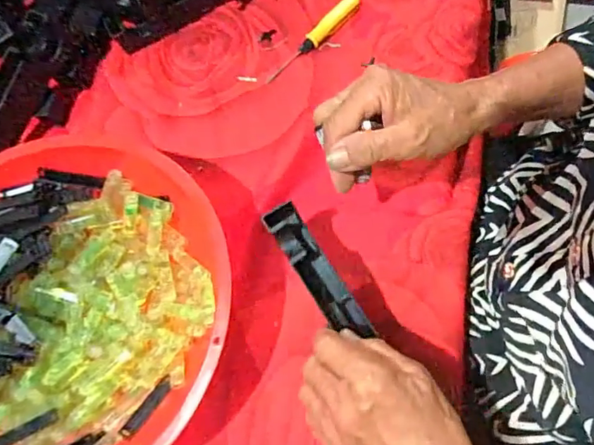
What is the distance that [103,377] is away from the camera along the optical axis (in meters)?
0.398

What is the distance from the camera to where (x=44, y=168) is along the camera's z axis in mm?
417

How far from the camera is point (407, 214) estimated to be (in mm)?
405

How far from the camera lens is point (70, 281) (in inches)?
16.33

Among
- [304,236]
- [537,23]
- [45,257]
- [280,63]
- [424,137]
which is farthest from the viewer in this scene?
[537,23]

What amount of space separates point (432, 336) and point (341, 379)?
0.106 m

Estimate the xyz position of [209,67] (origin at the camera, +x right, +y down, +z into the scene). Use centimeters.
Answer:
(-7.9, -14.8, 48.6)

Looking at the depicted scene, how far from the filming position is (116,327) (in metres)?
0.403

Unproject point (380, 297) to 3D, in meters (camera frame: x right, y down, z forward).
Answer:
(0.068, 0.058, 0.388)

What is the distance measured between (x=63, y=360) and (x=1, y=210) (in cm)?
12.1

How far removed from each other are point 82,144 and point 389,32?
0.284 meters

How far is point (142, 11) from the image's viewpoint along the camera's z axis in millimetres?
501

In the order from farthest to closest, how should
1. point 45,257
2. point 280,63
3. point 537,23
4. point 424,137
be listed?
point 537,23 → point 280,63 → point 45,257 → point 424,137

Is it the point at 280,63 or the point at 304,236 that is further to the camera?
the point at 280,63

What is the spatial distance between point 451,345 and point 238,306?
0.170 metres

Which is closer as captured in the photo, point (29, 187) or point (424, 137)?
point (424, 137)

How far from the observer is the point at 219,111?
468mm

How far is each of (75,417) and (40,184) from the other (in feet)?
0.560

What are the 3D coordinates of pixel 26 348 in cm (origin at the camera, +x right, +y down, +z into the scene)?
(-18.0, 8.5, 39.4)

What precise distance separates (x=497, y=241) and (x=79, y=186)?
0.332m

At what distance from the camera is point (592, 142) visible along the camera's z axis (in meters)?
0.252

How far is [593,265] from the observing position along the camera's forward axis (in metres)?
0.230

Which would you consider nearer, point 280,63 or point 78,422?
point 78,422
